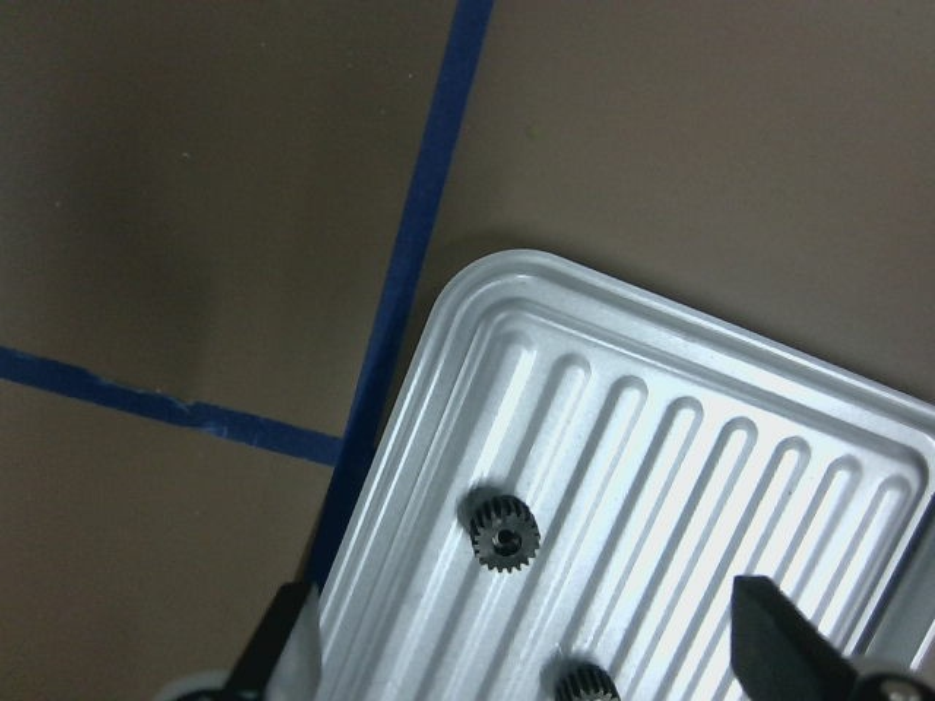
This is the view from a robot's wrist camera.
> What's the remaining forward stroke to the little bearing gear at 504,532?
That'd be 5.4 centimetres.
